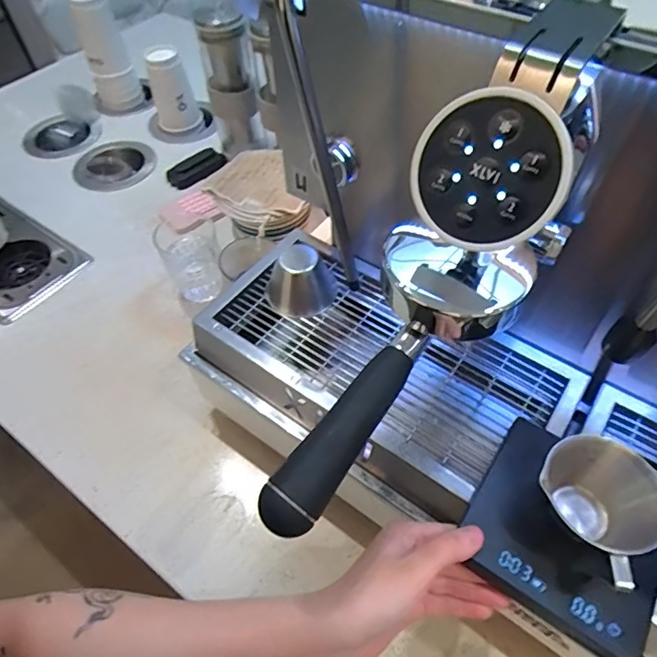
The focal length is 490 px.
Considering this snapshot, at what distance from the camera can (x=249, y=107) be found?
844mm

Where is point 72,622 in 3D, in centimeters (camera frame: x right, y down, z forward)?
(-16.1, 18.5, 30.8)

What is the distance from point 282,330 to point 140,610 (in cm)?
26.2

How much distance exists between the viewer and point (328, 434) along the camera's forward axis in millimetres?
286

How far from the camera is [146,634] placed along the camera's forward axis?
312mm

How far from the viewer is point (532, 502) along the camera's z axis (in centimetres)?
35.1

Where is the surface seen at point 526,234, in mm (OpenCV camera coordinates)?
(101, -48, 249)

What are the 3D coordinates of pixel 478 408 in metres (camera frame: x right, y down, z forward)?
(0.134, 0.071, 0.436)

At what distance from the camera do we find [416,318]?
31.7cm

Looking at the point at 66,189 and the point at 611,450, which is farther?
the point at 66,189

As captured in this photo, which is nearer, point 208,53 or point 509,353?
point 509,353

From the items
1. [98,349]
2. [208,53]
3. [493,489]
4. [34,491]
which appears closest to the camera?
[493,489]

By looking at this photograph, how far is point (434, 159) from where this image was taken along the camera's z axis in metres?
0.26

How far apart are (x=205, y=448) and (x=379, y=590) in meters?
0.34

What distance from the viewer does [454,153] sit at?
0.26 metres

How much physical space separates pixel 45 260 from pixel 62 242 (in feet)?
0.24

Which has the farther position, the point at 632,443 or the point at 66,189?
the point at 66,189

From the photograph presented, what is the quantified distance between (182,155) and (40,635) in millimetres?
831

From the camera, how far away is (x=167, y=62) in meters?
0.90

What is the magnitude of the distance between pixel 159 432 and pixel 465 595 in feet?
1.31

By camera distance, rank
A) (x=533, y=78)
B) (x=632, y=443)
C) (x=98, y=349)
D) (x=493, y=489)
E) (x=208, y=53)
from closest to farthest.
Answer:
(x=533, y=78)
(x=493, y=489)
(x=632, y=443)
(x=98, y=349)
(x=208, y=53)

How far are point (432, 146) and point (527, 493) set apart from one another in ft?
0.83

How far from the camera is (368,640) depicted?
307mm
